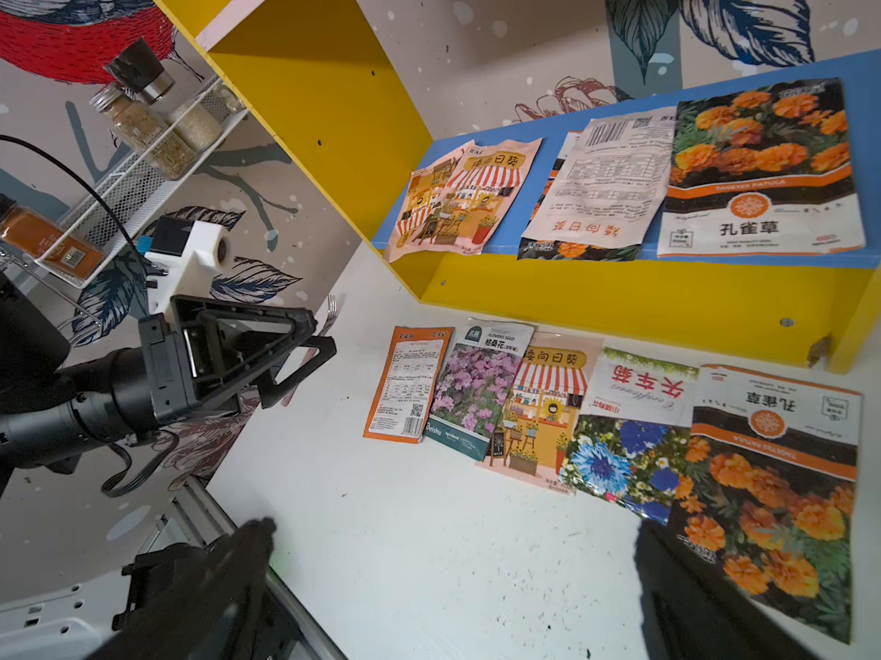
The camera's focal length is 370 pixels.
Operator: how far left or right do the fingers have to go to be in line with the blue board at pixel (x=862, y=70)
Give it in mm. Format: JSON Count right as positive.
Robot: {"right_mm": 320}
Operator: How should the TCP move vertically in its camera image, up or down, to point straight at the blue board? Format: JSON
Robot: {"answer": "up"}
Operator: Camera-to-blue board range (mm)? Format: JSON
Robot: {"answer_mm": 288}
